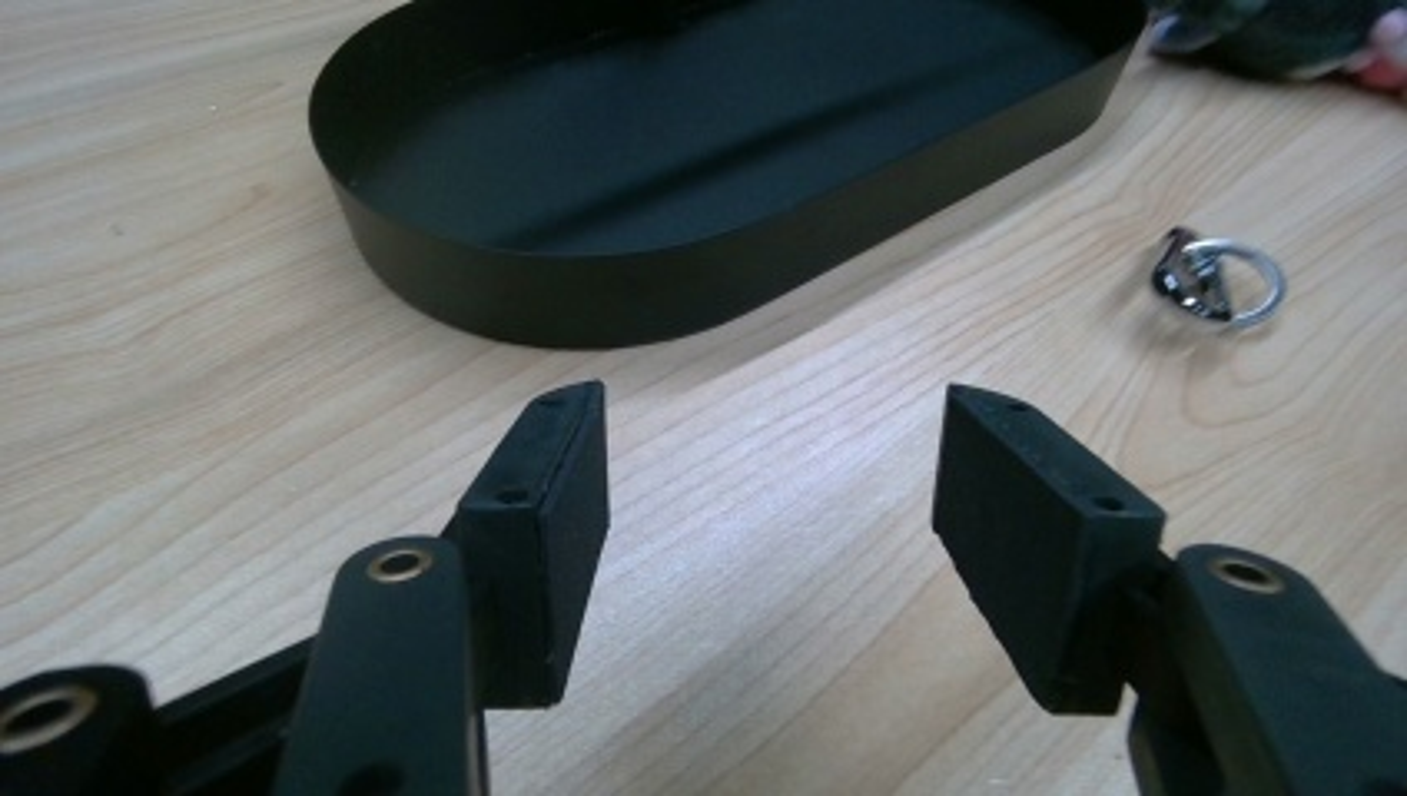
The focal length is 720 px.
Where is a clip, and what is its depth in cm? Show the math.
Location: (1219, 276)
Edges: (1159, 260), (1282, 301)
Span in pixels = √((1282 − 1159)² + (301 − 260)²) = 130 px
Real span ≈ 3.6 cm
Depth = focal length × real span / span in pixels = 720 × 3.6 / 130 = 19.9 cm
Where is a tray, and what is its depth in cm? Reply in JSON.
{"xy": [549, 273], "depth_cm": 16.2}
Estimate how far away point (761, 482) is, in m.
0.160
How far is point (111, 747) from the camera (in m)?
0.051
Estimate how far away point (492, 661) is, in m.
0.075
